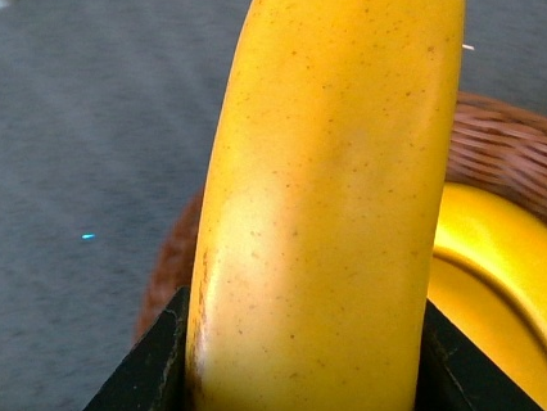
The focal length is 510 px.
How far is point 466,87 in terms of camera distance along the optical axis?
0.316m

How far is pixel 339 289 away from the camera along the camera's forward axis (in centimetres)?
6.9

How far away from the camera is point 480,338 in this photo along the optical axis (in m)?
0.215

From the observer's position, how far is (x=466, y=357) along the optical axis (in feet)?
0.260

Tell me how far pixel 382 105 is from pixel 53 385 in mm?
291

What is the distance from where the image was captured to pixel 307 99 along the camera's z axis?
0.071 metres

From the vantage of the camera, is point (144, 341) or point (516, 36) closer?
point (144, 341)

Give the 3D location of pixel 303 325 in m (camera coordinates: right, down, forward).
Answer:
(0.004, 0.016, 0.069)

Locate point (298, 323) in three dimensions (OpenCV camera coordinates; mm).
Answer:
(3, 16, 69)

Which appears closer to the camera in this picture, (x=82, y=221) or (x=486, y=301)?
(x=486, y=301)

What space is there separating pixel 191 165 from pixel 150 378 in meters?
0.271

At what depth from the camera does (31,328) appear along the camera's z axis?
312 mm

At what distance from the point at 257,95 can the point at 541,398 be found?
7.53 inches

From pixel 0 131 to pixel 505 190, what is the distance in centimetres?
35.2

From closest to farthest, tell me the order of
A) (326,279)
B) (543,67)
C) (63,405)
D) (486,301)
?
(326,279) < (486,301) < (63,405) < (543,67)

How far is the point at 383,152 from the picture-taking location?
71 millimetres

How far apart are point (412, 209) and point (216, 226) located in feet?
0.092

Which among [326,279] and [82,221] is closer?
[326,279]

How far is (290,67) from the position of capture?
7.2 centimetres

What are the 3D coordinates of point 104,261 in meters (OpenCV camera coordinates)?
(-0.107, 0.035, 0.320)

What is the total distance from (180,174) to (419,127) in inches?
10.84

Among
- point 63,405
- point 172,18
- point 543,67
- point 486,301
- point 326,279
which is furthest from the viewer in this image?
point 172,18

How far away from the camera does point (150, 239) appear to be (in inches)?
12.59
